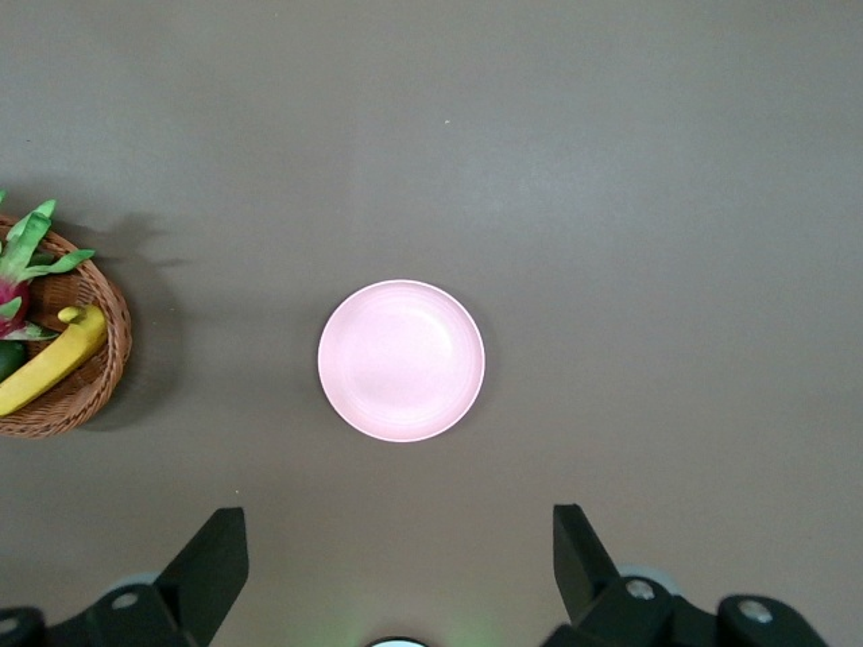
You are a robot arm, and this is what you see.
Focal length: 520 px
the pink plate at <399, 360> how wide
approximately 8 inches
